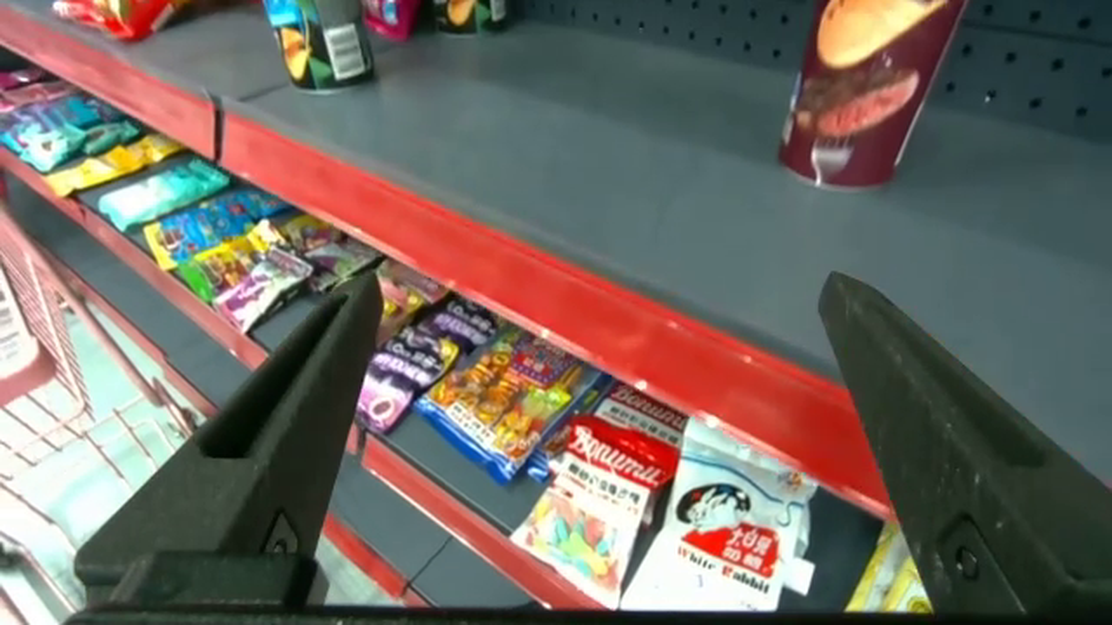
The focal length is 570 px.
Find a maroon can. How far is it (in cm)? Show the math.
Pixel: (878, 42)
Edges: (804, 67), (924, 102)
Span in the image = √((924 − 804)² + (102 − 67)²) = 125 px
Actual span ≈ 6.0 cm
Depth = focal length × actual span ÷ span in the image = 570 × 6.0 ÷ 125 = 27.4 cm
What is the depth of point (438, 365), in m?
0.769
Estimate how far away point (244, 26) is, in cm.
56.3
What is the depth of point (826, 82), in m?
0.287
